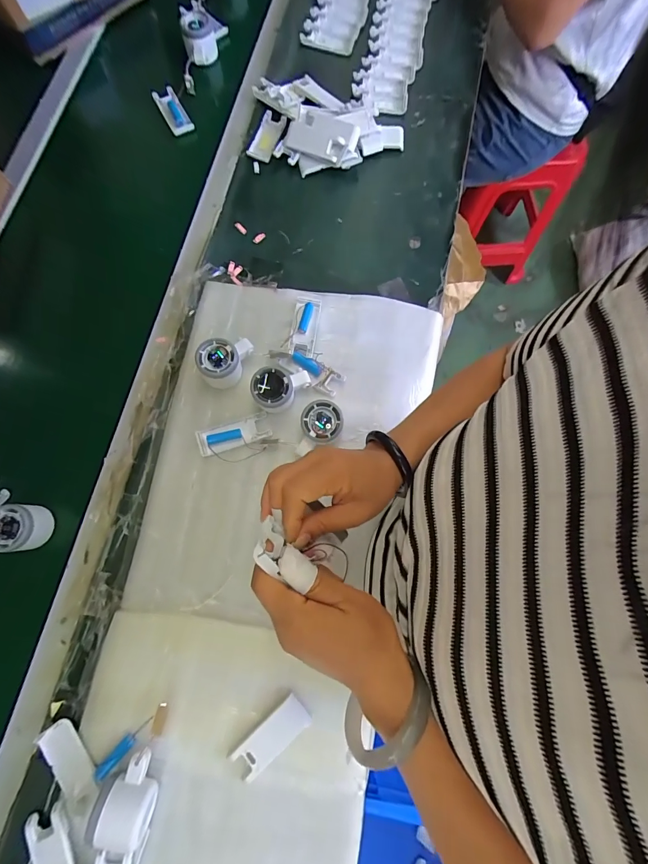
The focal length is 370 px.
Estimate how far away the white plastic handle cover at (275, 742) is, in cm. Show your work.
Endpoints: (242, 778), (308, 713)
True span ~ 11.3 cm
Apparent span = sqrt((308 - 242)**2 + (778 - 713)**2) = 93 px
Depth = focal length * true span / apparent span = 370 * 11.3 / 93 = 45.0 cm
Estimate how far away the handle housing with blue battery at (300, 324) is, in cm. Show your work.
Endpoints: (316, 300), (307, 356)
True span ~ 8.8 cm
Apparent span = sqrt((316 - 307)**2 + (356 - 300)**2) = 57 px
Depth = focal length * true span / apparent span = 370 * 8.8 / 57 = 57.1 cm
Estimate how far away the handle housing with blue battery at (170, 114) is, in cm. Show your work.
Endpoints: (153, 91), (181, 136)
True span ~ 9.9 cm
Apparent span = sqrt((181 - 153)**2 + (136 - 91)**2) = 53 px
Depth = focal length * true span / apparent span = 370 * 9.9 / 53 = 69.1 cm
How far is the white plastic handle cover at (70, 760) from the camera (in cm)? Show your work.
Endpoints: (50, 726), (86, 795)
True span ~ 9.3 cm
Apparent span = sqrt((86 - 50)**2 + (795 - 726)**2) = 78 px
Depth = focal length * true span / apparent span = 370 * 9.3 / 78 = 44.1 cm
